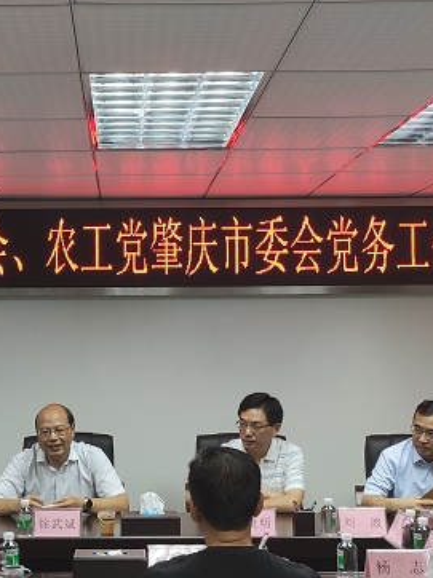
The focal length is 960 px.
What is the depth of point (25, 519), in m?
4.032
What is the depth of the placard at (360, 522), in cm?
411.2
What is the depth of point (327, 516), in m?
4.079
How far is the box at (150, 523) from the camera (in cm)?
391.9
